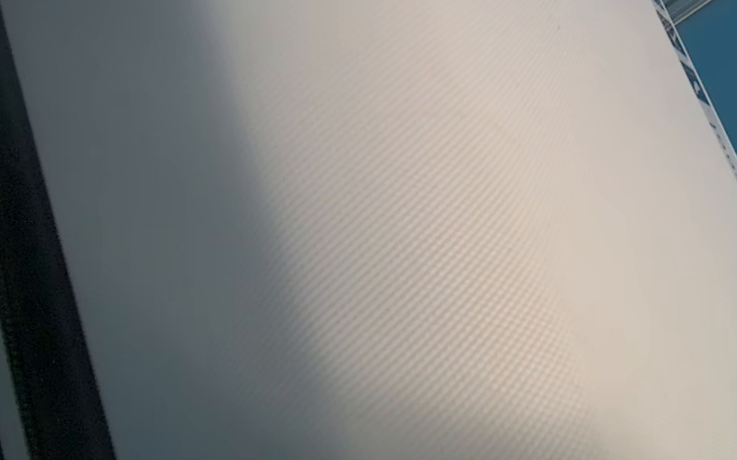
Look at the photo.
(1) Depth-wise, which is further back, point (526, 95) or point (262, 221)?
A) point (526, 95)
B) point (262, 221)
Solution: A
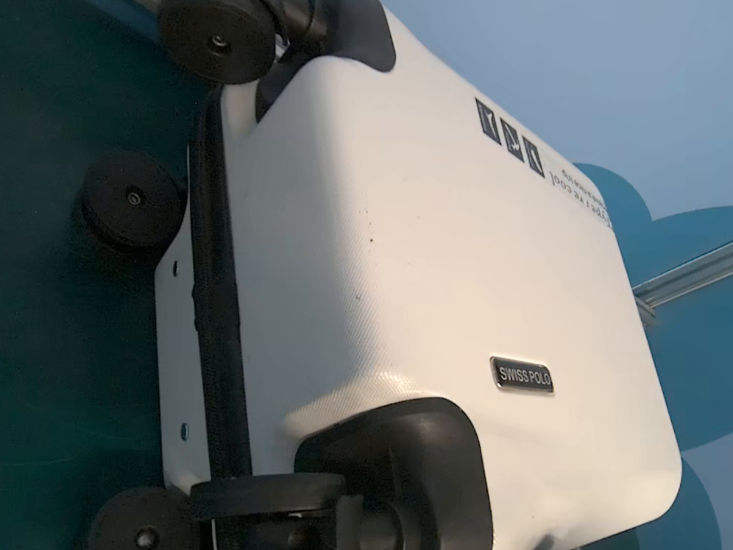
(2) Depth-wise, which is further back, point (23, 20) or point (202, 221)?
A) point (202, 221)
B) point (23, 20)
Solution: B
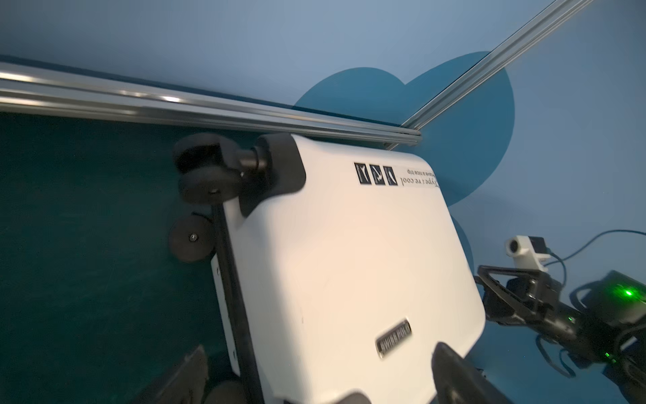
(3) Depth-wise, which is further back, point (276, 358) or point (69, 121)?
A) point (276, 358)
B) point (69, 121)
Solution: B
